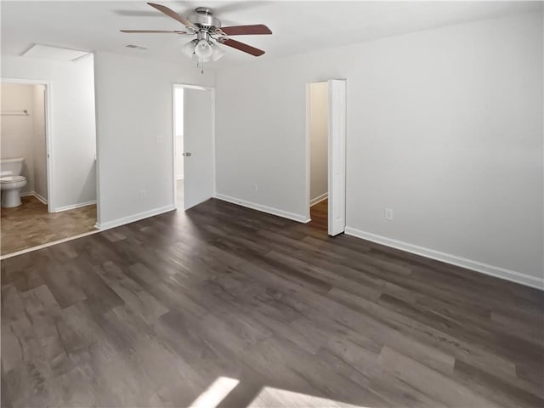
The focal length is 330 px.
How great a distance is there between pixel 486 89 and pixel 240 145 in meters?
3.44

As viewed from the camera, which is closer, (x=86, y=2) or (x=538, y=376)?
(x=538, y=376)

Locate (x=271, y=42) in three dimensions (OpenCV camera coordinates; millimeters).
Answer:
(-5, -1819, 3734)

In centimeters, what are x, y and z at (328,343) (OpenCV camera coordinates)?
(37, 93, 219)

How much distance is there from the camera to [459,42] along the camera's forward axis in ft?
10.1

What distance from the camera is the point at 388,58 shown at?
11.6 feet

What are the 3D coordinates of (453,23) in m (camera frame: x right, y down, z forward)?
(1.67, -1.66, 3.04)

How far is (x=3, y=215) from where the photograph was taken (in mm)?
4965

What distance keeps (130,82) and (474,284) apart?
15.3ft

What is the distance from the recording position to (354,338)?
7.34 feet

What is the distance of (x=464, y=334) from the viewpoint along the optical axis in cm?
228

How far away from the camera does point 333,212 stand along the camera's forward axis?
4.08 meters

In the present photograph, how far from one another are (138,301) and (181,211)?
106 inches

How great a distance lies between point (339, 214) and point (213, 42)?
242 cm

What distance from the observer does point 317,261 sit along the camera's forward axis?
3.46 metres

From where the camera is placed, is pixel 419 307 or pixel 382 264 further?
pixel 382 264

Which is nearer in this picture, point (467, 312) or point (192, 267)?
point (467, 312)

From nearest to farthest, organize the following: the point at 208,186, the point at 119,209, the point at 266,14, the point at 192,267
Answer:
the point at 266,14, the point at 192,267, the point at 119,209, the point at 208,186

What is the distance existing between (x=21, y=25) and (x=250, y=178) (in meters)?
3.27

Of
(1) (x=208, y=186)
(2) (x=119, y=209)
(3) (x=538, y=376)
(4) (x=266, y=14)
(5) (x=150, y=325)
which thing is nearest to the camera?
(3) (x=538, y=376)

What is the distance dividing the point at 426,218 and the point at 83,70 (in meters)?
5.25

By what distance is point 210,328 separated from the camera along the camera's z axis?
235 cm

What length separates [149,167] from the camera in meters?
4.88
